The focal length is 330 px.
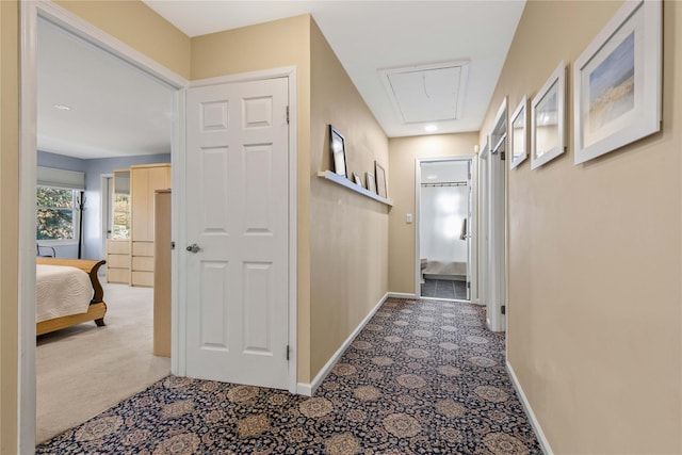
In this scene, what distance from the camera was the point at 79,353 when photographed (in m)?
2.81

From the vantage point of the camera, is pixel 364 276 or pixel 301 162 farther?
pixel 364 276

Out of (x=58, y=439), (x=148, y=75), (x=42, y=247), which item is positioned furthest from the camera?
(x=42, y=247)

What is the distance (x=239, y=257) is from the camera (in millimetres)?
2205

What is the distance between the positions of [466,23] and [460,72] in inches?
26.6

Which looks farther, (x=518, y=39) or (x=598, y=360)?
(x=518, y=39)

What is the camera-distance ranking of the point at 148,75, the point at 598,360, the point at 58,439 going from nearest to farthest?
1. the point at 598,360
2. the point at 58,439
3. the point at 148,75

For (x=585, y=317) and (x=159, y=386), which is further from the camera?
(x=159, y=386)

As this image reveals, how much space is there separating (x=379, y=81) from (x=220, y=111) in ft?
4.96

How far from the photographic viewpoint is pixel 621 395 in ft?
3.04

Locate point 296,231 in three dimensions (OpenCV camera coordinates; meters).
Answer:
(-0.28, 0.03, 2.07)

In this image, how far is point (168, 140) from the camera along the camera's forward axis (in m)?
5.25

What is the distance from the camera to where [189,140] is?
2.30 m

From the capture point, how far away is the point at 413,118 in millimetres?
4008

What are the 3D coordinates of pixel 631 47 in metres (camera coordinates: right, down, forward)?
(0.76, -0.47, 0.87)

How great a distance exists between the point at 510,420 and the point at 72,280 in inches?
156

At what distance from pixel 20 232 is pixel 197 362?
1.36 meters

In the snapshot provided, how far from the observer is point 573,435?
48.2 inches

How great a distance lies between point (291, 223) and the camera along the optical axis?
209 centimetres

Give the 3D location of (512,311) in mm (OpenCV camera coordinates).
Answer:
(1176, 579, 2275)

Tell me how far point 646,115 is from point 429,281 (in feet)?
19.0

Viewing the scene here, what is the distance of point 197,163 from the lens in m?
2.29

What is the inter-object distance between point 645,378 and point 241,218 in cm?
203
